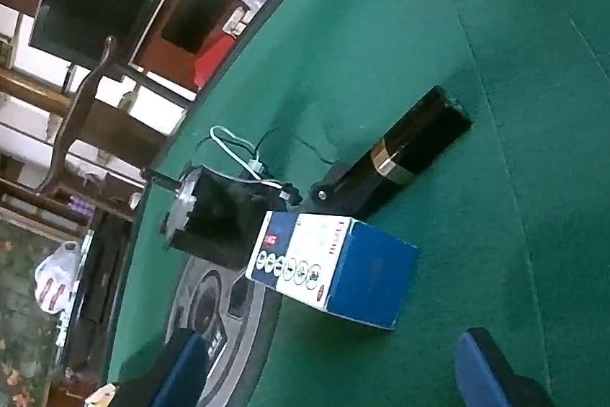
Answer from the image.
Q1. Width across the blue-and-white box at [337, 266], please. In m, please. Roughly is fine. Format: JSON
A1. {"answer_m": 0.03}

